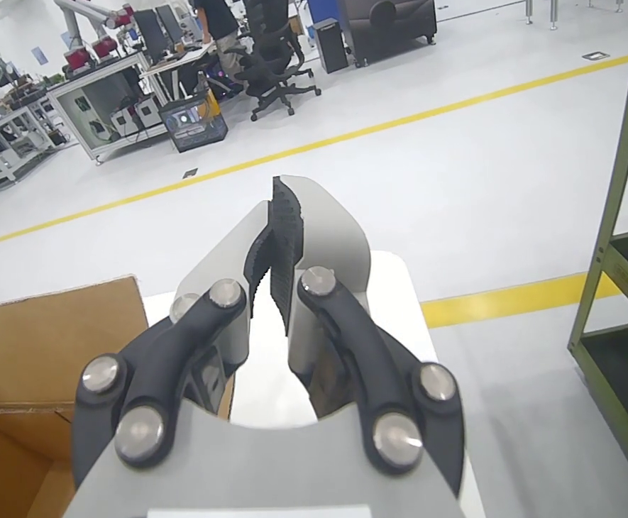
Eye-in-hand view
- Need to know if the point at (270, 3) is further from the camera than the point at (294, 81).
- no
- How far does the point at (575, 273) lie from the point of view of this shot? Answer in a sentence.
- The z-distance from the camera to the point at (575, 273) is 1.15m.
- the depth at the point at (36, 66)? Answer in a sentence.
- Along the camera's viewing axis, the point at (36, 66) is 4.55m out.
